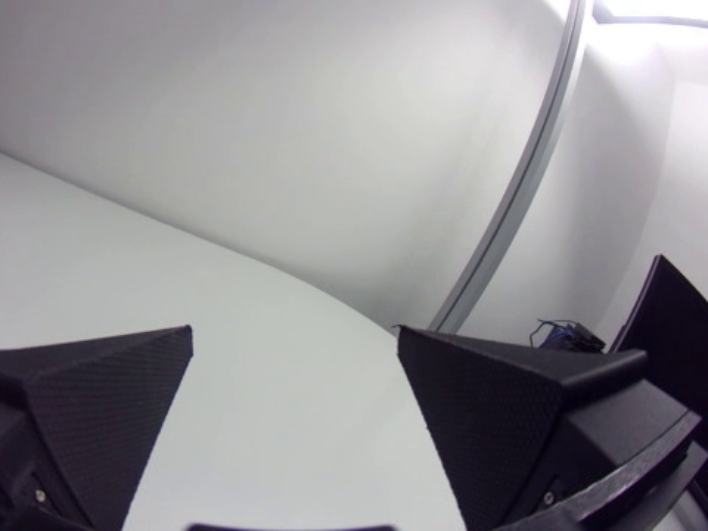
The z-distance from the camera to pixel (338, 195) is 0.822 meters.
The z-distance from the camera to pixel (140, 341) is 0.072 meters.
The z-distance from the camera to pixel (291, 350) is 0.529 meters.
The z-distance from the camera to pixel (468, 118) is 0.833 meters.
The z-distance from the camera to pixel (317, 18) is 0.627 meters.
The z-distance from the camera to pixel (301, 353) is 0.539 meters.
